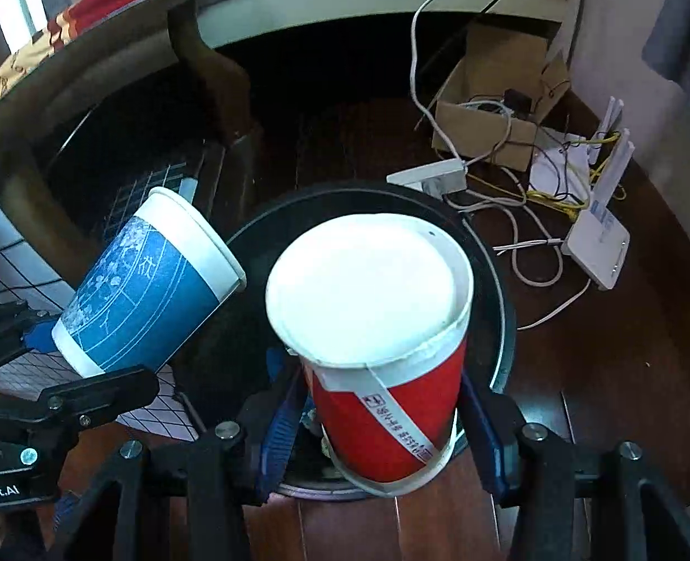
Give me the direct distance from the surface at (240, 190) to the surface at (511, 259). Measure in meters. Around 0.454 m, point to point.
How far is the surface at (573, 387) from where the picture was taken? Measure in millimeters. I'd estimate 373 mm.
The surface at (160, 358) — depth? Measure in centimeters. It's about 13.0 cm away.
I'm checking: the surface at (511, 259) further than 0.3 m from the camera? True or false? true
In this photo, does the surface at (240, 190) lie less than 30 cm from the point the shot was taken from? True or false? false
